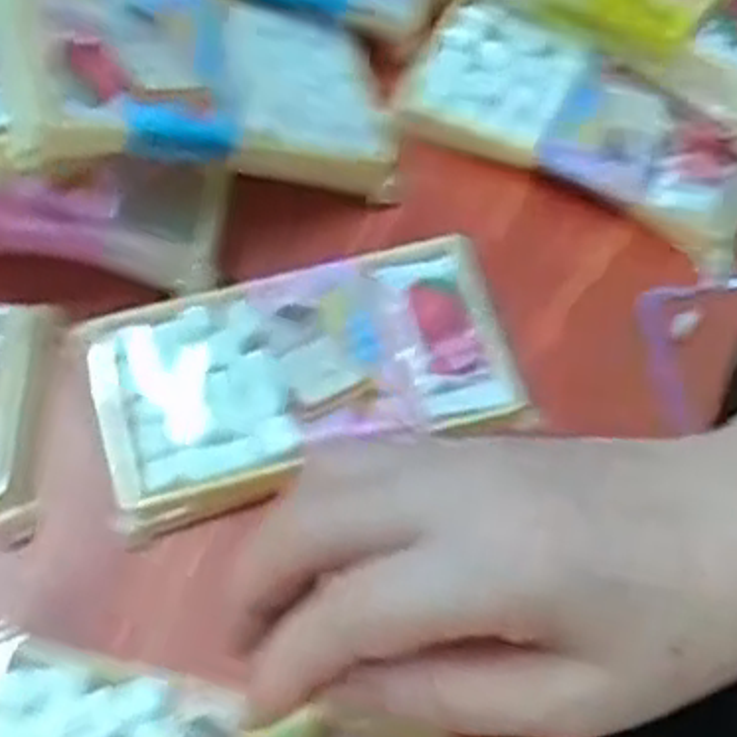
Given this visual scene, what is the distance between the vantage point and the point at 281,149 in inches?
15.65

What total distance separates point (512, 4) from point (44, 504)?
0.819 feet

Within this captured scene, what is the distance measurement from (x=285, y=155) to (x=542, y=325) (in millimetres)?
104

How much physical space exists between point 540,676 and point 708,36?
0.814 feet

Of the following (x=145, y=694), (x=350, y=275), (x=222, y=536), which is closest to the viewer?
(x=145, y=694)

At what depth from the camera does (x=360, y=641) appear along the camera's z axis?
10.87 inches

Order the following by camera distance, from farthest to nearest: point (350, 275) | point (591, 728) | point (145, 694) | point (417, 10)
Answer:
1. point (417, 10)
2. point (350, 275)
3. point (145, 694)
4. point (591, 728)

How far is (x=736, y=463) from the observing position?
0.302 meters

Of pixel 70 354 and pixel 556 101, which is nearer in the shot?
pixel 70 354

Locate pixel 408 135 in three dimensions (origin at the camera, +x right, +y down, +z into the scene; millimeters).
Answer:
(14, -84, 436)

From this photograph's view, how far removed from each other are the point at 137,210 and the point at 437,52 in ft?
0.450

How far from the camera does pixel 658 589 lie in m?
0.271

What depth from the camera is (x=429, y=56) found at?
0.450 meters

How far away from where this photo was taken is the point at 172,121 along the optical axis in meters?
0.378

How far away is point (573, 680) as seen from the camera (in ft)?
0.907

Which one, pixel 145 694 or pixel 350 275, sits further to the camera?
pixel 350 275

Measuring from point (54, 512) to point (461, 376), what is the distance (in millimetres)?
135

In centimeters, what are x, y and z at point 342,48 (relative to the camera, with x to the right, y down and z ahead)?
(-0.9, -11.5, 43.6)

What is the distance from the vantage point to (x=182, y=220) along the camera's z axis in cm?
39.6

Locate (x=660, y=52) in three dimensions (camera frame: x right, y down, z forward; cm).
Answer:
(10.3, -11.1, 43.0)

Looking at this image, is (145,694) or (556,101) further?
(556,101)

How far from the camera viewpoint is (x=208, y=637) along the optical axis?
349 mm

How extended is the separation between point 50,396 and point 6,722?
0.338ft
